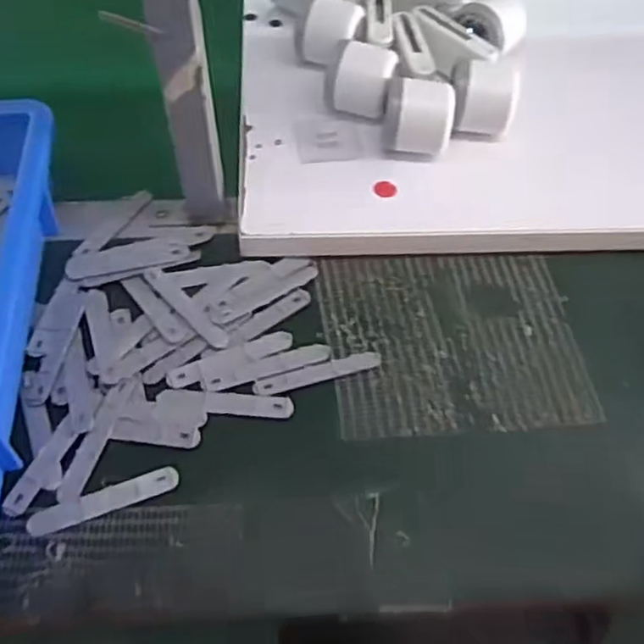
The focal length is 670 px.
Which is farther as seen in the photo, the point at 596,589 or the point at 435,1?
the point at 435,1

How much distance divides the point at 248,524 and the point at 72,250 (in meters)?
0.27

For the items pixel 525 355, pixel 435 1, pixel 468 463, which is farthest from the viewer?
pixel 435 1

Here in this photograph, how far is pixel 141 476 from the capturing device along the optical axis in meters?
0.44

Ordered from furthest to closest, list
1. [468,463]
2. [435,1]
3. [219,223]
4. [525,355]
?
[435,1]
[219,223]
[525,355]
[468,463]

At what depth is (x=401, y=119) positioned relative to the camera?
1.777 feet

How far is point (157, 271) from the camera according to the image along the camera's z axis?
533 millimetres

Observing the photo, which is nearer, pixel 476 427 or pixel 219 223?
pixel 476 427

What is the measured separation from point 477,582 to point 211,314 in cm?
26.5

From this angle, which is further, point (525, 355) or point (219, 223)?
point (219, 223)

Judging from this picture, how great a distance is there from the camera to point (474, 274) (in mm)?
551

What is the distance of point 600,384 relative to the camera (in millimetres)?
494

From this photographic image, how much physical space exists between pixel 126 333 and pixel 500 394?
280mm

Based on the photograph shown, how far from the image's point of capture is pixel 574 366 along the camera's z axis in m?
0.50

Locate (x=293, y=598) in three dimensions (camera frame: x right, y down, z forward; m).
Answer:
(-0.017, 0.167, 0.404)

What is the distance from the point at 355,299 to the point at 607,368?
198mm

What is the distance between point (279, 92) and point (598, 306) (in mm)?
342

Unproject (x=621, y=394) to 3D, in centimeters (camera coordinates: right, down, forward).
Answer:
(21.9, 5.3, 48.9)

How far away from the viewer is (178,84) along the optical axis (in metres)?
0.45

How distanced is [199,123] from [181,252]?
10.9 cm

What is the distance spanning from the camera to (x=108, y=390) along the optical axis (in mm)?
473

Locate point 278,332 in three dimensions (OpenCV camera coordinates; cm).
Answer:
(-3.3, 0.8, 51.1)

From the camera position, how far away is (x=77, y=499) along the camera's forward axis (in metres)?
0.43
